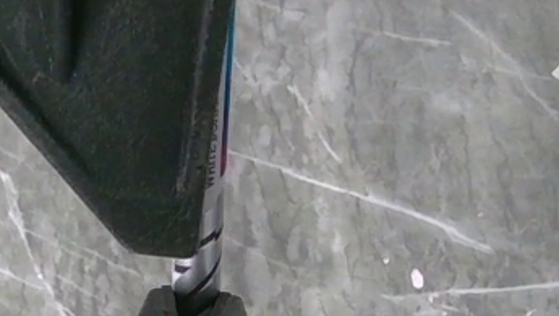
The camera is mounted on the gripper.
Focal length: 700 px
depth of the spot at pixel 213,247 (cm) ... 13.5
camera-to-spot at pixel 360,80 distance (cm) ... 33.3
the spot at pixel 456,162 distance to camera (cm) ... 31.0
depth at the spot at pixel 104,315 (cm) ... 34.2
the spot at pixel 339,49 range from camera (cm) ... 34.0
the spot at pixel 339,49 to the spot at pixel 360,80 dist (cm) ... 1.9
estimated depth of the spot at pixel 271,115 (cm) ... 34.2
